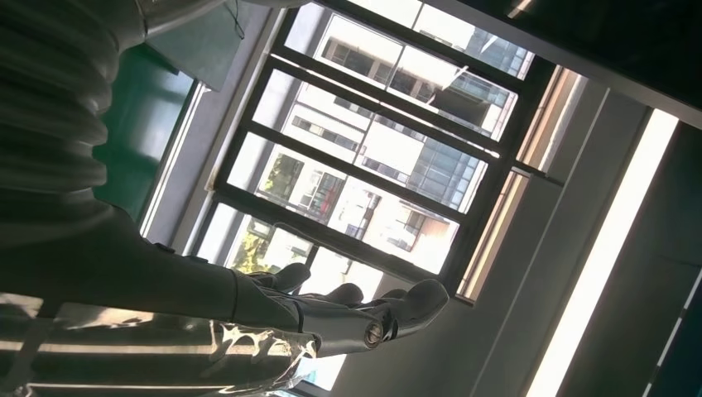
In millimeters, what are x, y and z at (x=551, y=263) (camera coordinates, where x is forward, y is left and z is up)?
(2444, -1394, -416)

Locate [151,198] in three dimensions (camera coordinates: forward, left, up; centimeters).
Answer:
(77.6, 43.3, 1.1)

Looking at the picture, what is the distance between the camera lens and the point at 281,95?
2.808m

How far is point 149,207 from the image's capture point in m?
0.778

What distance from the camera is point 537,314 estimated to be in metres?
2.426

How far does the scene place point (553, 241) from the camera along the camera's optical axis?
8.059ft

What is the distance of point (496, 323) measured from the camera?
2469 millimetres

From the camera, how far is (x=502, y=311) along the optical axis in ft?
8.112

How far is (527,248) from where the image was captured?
2.485 meters

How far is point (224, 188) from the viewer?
2.757 m

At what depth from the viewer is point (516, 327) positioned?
8.012 ft
